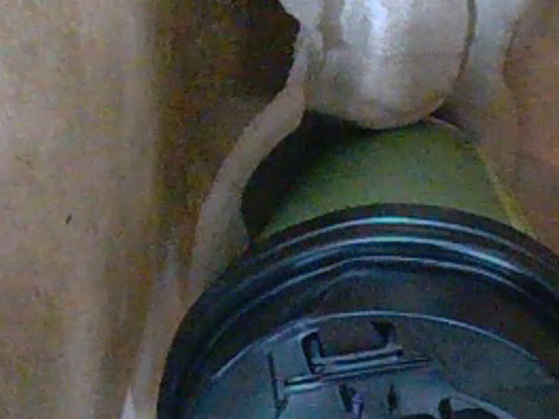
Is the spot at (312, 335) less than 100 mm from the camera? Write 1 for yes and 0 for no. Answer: 0
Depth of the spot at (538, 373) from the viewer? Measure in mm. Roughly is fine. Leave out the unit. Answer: 118
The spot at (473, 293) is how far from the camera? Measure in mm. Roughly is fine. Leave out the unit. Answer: 124
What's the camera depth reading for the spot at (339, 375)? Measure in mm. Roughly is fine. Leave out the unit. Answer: 122
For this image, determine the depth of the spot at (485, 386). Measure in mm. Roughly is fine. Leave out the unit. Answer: 119
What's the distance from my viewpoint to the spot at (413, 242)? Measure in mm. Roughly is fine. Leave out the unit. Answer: 128
